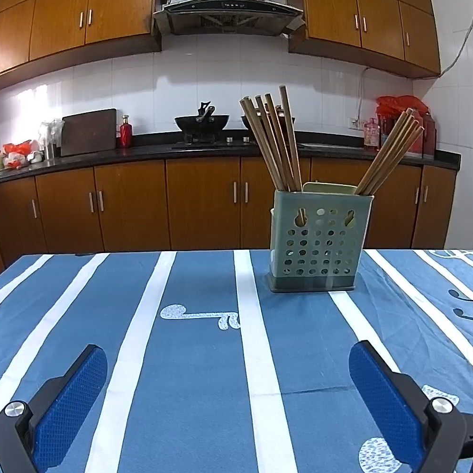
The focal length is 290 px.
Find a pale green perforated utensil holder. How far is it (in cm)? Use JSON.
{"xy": [314, 256], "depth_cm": 37.8}
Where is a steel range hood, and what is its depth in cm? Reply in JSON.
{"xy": [243, 12], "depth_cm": 118.6}
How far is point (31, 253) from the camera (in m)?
1.454
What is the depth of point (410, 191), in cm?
153.1
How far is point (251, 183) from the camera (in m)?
1.442
